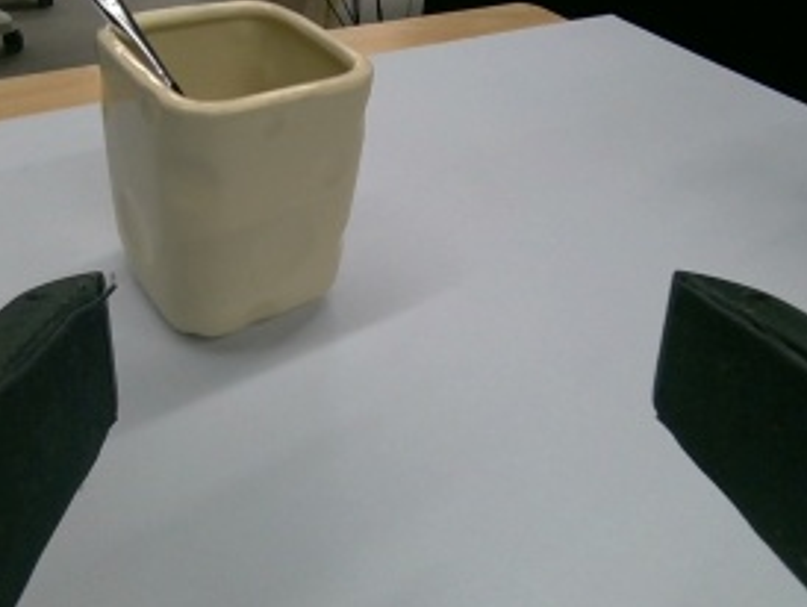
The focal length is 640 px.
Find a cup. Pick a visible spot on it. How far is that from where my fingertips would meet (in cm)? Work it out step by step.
Where the fingertips would meet: pixel (373, 308), depth ≈ 11.4 cm
Cup: pixel (234, 154), depth ≈ 20.2 cm
Forward = object depth − fingertip depth = 20.2 − 11.4 = 8.8 cm
Right of the fingertips ≈ -3.6 cm
Down from the fingertips ≈ -4.3 cm
Total distance = √(forward² + right² + down²) = √(8.8² + (-3.6)² + (-4.3)²) = 10.4 cm
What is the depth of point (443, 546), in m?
0.209
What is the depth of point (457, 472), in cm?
23.0
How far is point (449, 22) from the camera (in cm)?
63.8
